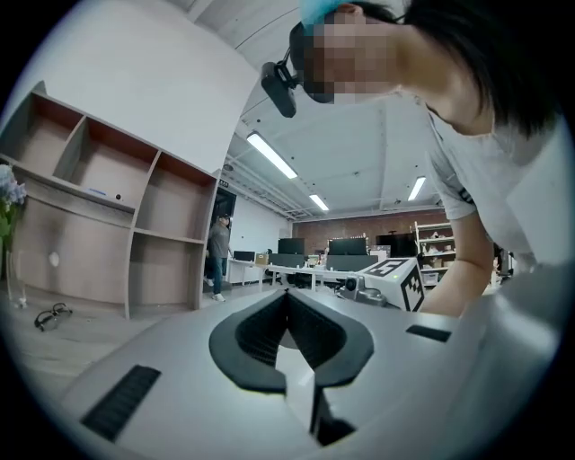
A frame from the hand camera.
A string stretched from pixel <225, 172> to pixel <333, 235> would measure 3419 mm.
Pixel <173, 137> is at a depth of 435 mm.
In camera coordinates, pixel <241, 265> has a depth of 3230 mm.
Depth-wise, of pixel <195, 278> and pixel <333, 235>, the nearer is pixel <195, 278>.
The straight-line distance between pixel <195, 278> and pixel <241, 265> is 2988 mm.
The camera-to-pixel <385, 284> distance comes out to 130 mm.
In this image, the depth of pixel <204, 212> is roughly 502 mm.
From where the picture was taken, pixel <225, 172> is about 2575 mm away.
